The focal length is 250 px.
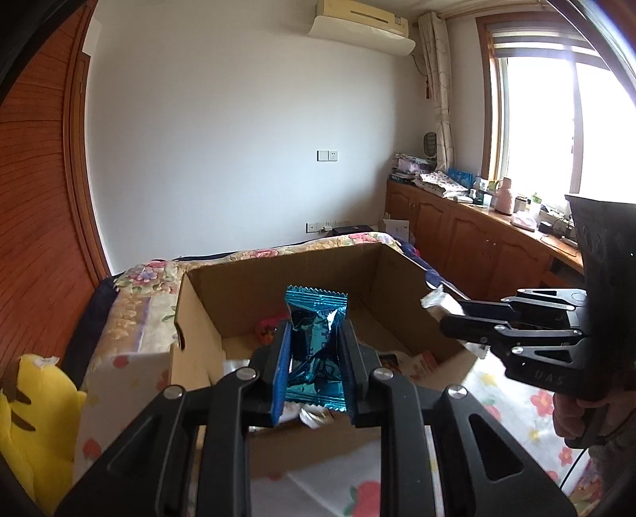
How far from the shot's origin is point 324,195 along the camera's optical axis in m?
1.937

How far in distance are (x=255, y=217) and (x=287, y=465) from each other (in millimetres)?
1810

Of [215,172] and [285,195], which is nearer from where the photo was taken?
[215,172]

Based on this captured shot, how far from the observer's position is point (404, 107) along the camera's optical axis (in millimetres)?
1752

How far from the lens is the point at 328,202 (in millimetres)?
1976

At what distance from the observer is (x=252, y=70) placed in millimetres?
1285

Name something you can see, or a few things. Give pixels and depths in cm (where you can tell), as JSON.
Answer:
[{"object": "yellow plush toy", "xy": [35, 417]}, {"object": "blue foil snack packet", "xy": [316, 318], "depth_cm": 11.7}, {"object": "open cardboard box", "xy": [199, 314], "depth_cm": 27.7}, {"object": "white packet", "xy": [437, 298]}]

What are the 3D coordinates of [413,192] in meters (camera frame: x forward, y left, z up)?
(1.749, -0.761, 0.562)

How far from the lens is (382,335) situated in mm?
361

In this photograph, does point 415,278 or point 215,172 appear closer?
point 415,278

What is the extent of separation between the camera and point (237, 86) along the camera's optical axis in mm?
1319

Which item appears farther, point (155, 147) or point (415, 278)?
point (155, 147)

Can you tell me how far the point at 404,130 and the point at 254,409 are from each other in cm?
233.3

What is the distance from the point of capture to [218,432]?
4.7cm

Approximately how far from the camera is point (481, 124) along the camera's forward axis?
1.306m

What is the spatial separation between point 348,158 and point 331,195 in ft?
1.116

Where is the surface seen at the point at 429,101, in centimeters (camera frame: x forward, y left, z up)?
(172.2, -104.4, 150.8)

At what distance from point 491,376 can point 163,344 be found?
780 millimetres
